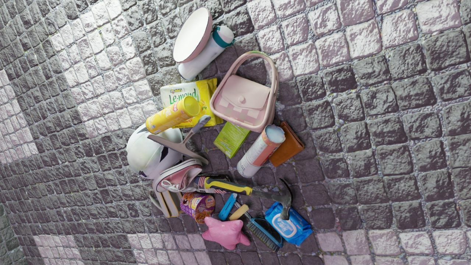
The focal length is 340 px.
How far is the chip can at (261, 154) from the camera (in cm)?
106.0
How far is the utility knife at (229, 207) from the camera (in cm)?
125.1
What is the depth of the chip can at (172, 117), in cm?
115.5
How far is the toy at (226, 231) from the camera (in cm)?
127.2
